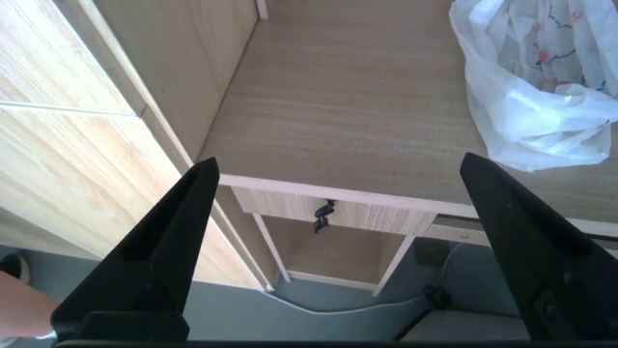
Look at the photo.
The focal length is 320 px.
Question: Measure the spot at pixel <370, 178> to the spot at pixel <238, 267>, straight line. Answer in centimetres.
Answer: 46.7 centimetres.

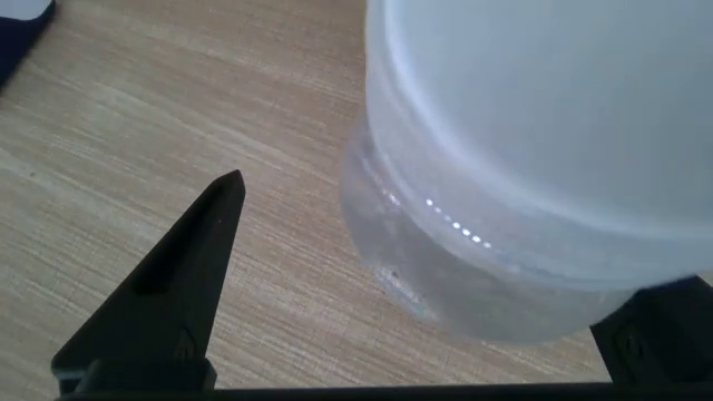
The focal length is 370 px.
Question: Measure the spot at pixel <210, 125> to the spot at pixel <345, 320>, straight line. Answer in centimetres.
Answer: 16.3 centimetres.

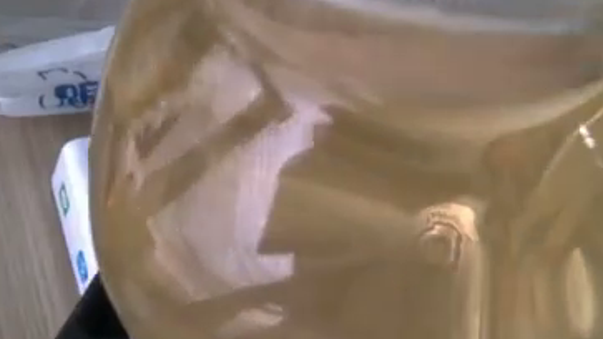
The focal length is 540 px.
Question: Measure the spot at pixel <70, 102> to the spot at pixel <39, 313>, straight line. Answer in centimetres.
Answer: 14.2 centimetres.

